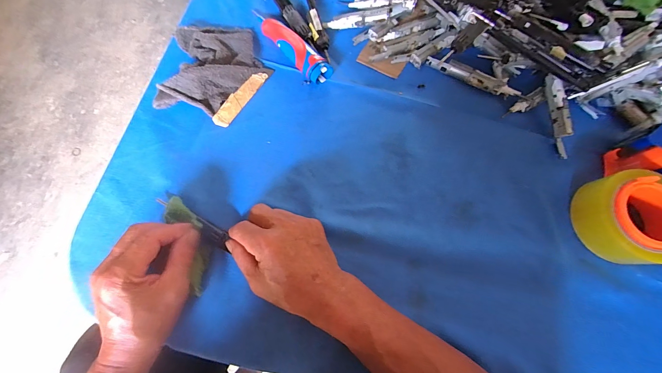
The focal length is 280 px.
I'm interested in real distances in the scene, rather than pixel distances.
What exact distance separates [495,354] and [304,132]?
0.341 metres

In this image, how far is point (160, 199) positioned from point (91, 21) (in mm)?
1346

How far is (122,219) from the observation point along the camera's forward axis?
341 mm

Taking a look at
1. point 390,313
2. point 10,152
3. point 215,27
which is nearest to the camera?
point 390,313

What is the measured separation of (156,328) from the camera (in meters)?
0.265

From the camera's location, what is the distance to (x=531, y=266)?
327 millimetres

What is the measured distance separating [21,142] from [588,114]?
1618 mm

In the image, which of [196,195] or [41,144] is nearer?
[196,195]

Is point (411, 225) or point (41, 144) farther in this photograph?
point (41, 144)

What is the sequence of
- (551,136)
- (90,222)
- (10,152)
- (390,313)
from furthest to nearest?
(10,152) > (551,136) > (90,222) > (390,313)

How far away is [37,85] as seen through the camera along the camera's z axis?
108.9cm

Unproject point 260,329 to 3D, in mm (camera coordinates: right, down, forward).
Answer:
(-76, 155, 307)

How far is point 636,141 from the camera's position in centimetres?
34.4

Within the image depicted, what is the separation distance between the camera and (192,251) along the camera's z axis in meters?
0.304

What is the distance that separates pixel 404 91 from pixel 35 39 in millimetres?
1569

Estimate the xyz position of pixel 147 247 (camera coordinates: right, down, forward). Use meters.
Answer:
(-0.172, 0.057, 0.265)

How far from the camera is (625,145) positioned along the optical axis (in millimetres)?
353

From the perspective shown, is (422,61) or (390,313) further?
(422,61)

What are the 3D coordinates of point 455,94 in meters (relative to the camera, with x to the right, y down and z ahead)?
(0.177, -0.130, 0.403)

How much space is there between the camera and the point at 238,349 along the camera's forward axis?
0.300m

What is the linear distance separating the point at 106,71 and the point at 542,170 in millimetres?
1475

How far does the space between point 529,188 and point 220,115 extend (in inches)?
16.18

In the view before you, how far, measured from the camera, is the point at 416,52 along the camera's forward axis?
40.7 cm
